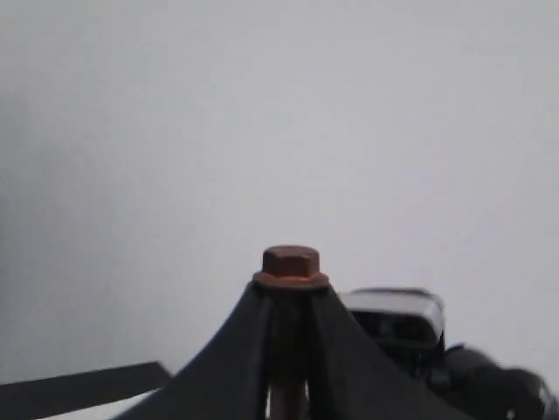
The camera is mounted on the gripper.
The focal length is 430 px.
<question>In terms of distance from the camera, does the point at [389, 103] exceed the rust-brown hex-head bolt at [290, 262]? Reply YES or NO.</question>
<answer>YES.</answer>
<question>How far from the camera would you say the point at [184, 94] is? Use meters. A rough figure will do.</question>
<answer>Looking through the camera, the point at [184, 94] is about 0.74 meters away.</answer>
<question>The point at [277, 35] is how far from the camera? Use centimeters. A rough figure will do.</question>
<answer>The z-distance from the camera to the point at [277, 35] is 72 centimeters.</answer>
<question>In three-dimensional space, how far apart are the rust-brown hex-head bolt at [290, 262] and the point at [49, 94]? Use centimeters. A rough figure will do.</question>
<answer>The distance separating the rust-brown hex-head bolt at [290, 262] and the point at [49, 94] is roughly 78 centimeters.</answer>
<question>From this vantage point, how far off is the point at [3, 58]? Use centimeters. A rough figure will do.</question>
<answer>The distance from the camera to the point at [3, 58] is 75 centimeters.</answer>
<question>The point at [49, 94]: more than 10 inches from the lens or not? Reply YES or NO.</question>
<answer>YES.</answer>
